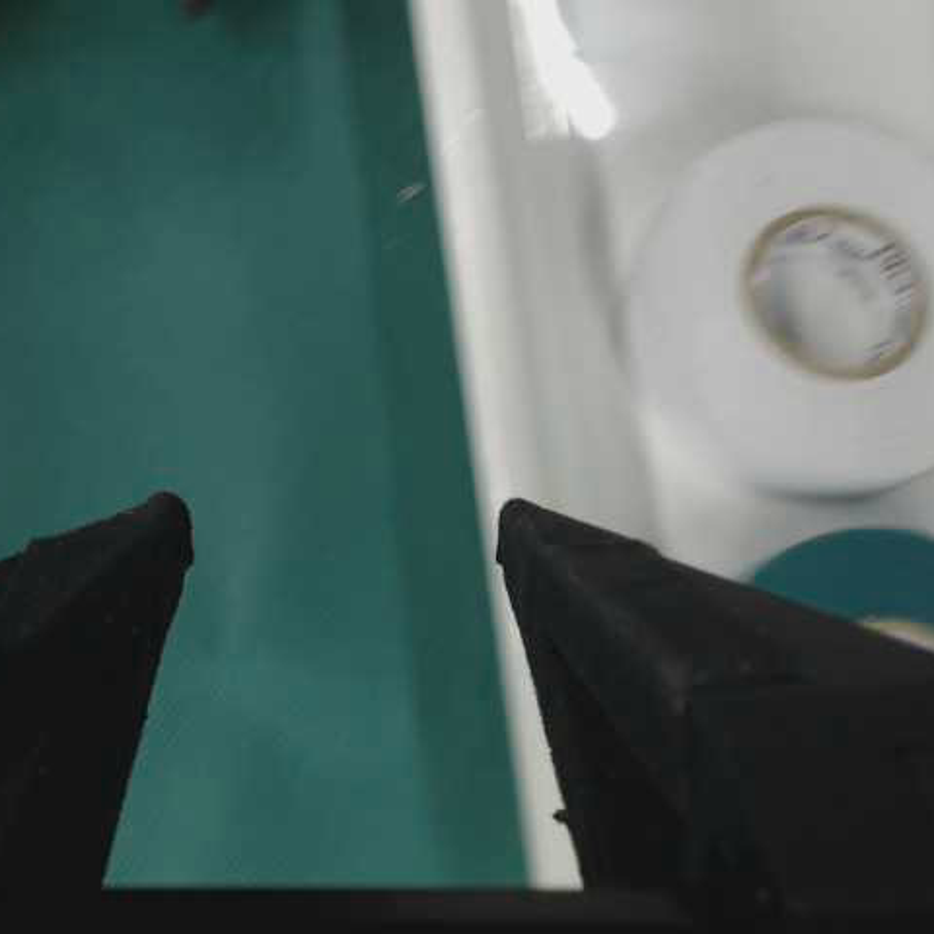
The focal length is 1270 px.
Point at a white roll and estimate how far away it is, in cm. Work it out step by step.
Position in the image: (820, 300)
Opposite edges: (815, 121), (815, 493)
Apparent span = 493 - 121 = 372 px
True span ≈ 7.7 cm
Depth = focal length · true span / apparent span = 1270 · 7.7 / 372 = 26.3 cm
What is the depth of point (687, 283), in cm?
25.9
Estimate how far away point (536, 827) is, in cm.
20.4
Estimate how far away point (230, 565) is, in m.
0.249
